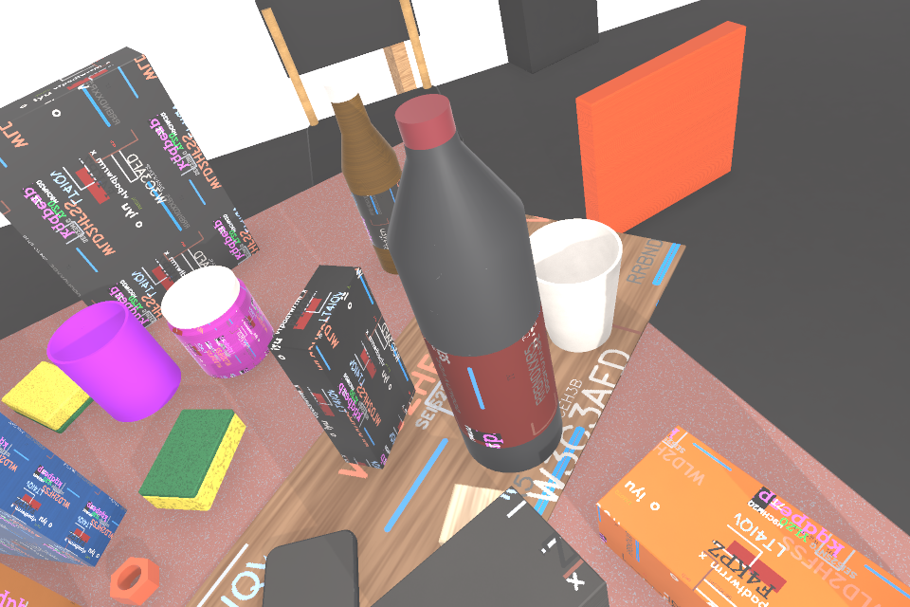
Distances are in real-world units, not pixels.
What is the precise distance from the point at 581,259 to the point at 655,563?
0.283 meters

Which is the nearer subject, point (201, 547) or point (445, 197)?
point (445, 197)

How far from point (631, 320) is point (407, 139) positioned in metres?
0.349

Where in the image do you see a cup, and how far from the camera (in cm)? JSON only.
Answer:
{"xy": [574, 262], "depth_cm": 58.9}

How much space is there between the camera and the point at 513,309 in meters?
0.387

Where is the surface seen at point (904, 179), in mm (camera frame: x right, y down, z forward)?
(1358, -373, 1855)

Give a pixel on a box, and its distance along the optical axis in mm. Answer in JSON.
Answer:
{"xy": [115, 186], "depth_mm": 670}

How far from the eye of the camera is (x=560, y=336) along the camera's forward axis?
572 mm

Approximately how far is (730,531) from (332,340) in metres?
0.296

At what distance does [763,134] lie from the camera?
2161mm

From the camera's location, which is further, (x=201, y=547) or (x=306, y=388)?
(x=201, y=547)

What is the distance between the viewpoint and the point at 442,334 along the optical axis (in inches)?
15.65

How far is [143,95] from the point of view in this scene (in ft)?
2.138

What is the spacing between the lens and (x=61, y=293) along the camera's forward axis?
2.454 metres

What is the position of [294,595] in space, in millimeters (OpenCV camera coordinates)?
(-124, 224, 473)

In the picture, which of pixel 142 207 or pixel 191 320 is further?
pixel 142 207

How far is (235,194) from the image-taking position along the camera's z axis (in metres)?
2.691

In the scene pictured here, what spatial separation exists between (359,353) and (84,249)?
393mm

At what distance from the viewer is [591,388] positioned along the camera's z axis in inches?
21.76
